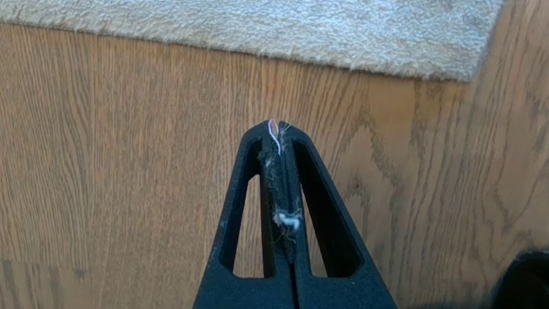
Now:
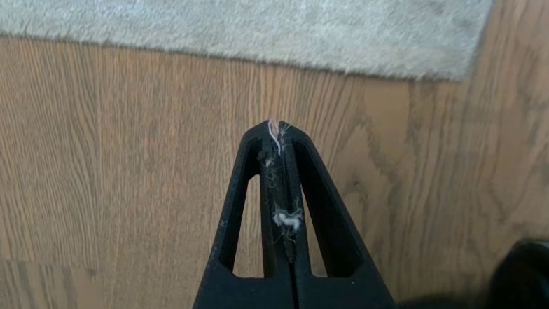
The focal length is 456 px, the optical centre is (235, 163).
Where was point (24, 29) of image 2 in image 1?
[16, 14]
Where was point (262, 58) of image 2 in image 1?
[264, 52]
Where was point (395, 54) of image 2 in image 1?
[403, 51]
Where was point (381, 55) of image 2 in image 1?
[388, 52]
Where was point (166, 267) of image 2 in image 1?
[158, 269]
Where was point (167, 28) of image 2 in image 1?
[166, 18]
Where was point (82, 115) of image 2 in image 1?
[75, 107]
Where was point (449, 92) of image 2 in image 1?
[456, 93]
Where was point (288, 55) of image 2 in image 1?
[291, 49]
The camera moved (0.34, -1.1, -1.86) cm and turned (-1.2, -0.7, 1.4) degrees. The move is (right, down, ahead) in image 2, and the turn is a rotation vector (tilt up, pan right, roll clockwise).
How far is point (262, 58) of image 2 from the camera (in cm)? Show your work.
Match in image 1: (264, 52)
Lens distortion: small
Corrected for the turn = (264, 52) rotated by (1.2, 0.7, -1.4) degrees = (267, 41)
Parallax in y = 41 − 58 = -17 px
Pixels from centre = 41 − 163 = -122 px
Depth = (focal length × move down − pixels from centre × move ahead) / parallax = (456 × (-1.1) − (-122) × (-1.86)) / (-17) = (-501.6 − 226.92) / (-17) = -728.52 / (-17) = 42.9 cm
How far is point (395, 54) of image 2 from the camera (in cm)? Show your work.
Match in image 1: (403, 51)
Lens distortion: small
Corrected for the turn = (403, 51) rotated by (1.2, 0.7, -1.4) degrees = (407, 36)
Parallax in y = 36 − 54 = -18 px
Pixels from centre = 36 − 163 = -127 px
Depth = (focal length × move down − pixels from centre × move ahead) / parallax = (456 × (-1.1) − (-127) × (-1.86)) / (-18) = (-501.6 − 236.22) / (-18) = -737.82 / (-18) = 41.0 cm
